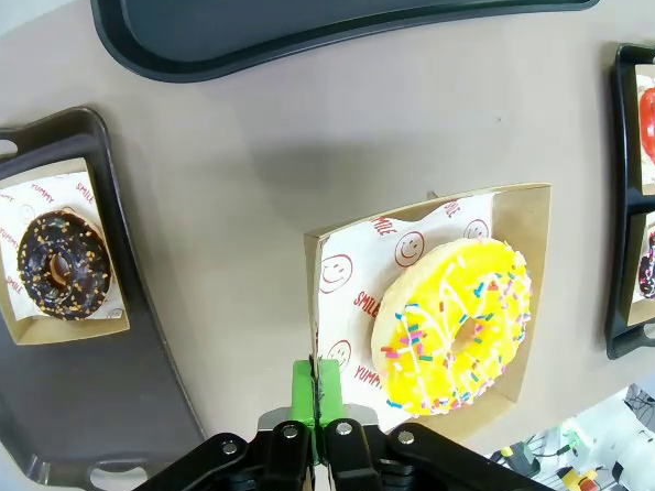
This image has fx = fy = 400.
Question: Depth estimate for the yellow donut at (455,323), please. Reply in plain English.
Answer: The camera is separated from the yellow donut at (455,323) by 6.6 in.

Question: Can you see whether the point at (272,79) or the point at (262,386) is farther from the camera? Reply in plain English.
Answer: Comparing how far the point at (272,79) and the point at (262,386) are from the camera, the farther is the point at (262,386).

Question: distance camera the point at (583,364)
Reply in plain English.
Answer: The distance from the camera to the point at (583,364) comes out to 17.6 in.

Question: Estimate the true distance between the yellow donut at (455,323) and the point at (371,347). Reply in plain English.
Answer: The distance from the yellow donut at (455,323) to the point at (371,347) is 1.5 in.

